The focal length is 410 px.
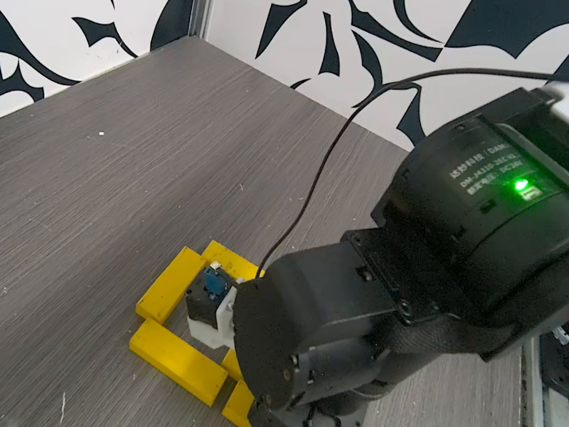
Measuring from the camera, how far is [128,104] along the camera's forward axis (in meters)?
0.627

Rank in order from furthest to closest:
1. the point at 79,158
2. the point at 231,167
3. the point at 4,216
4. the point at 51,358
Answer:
the point at 231,167
the point at 79,158
the point at 4,216
the point at 51,358

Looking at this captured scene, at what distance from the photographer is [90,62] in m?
0.636

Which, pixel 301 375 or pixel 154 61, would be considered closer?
pixel 301 375

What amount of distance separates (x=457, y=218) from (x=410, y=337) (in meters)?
0.051

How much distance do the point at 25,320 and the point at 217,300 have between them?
196mm

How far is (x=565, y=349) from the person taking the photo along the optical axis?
55.5 centimetres

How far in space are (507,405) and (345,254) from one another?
15.49 inches

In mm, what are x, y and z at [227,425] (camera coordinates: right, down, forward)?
(-51, 172, 348)

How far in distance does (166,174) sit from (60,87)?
0.241 metres

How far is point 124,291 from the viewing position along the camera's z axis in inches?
15.61

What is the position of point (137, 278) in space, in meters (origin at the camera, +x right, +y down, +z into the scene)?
(-0.157, 0.064, 0.413)

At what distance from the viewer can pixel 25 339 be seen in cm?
32.6

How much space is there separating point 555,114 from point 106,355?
1.140ft

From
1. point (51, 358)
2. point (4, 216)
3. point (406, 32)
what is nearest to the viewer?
point (51, 358)

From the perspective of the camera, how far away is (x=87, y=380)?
325 mm

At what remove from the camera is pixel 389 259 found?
203mm

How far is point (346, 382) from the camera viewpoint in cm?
20.1

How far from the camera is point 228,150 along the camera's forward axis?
0.630 metres

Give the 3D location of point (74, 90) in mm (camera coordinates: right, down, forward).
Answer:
(-330, -182, 602)

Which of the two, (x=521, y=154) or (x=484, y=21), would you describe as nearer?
(x=521, y=154)

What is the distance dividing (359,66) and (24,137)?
2.030ft

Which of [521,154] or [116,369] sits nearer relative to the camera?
[521,154]
